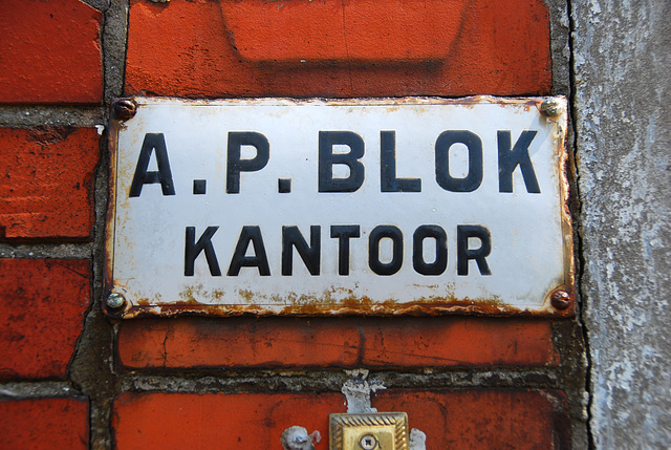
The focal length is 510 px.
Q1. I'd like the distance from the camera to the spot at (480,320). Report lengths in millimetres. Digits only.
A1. 245

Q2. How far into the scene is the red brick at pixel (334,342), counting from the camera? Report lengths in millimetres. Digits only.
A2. 245

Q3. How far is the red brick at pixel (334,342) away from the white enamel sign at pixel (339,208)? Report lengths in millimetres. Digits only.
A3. 64

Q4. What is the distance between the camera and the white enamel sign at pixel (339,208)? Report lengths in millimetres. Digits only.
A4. 246

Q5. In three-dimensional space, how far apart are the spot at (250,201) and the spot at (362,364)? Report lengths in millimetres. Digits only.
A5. 94

